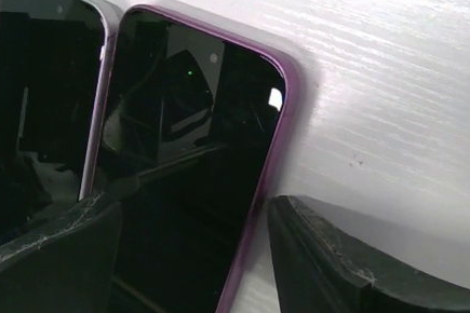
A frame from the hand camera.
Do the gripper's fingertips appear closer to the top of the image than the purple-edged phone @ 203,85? no
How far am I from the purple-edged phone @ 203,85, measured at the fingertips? 3.9 cm
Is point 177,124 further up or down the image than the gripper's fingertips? up
